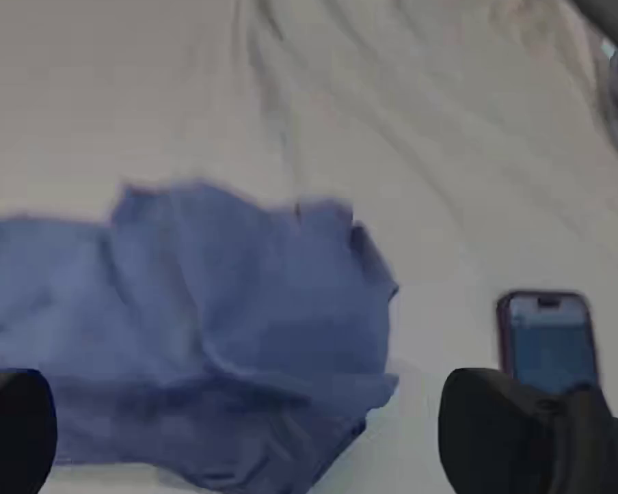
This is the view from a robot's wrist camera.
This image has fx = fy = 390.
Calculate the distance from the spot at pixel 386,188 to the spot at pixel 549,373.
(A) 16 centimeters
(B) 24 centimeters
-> (A)
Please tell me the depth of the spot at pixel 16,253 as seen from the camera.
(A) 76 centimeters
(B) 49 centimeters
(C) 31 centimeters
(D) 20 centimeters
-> (D)
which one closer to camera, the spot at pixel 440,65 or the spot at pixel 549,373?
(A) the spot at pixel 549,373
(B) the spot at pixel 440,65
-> (A)
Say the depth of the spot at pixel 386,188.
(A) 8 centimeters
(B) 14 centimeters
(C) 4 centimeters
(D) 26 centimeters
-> (D)
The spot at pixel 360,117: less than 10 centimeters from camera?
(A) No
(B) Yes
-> (A)
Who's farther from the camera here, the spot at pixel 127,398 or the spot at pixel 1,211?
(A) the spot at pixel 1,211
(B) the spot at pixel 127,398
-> (A)
